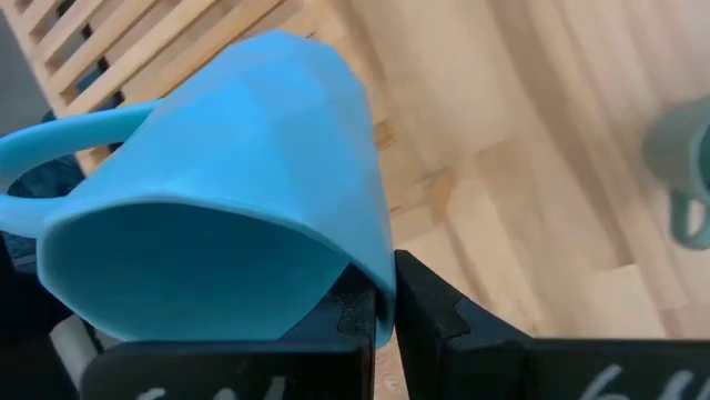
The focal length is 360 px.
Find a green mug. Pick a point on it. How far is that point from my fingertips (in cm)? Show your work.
Where the fingertips would meet: pixel (386, 262), depth ~ 10.9 cm
Green mug: pixel (677, 143), depth ~ 26.2 cm
Forward = object depth - fingertip depth = 26.2 - 10.9 = 15.3 cm
Right of the fingertips ~ 23.0 cm
Down from the fingertips ~ -6.1 cm
Total distance = sqrt(forward**2 + right**2 + down**2) = sqrt(15.3**2 + 23.0**2 + (-6.1)**2) = 28.3 cm
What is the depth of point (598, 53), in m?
0.31
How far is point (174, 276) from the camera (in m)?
0.12
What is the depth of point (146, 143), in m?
0.08
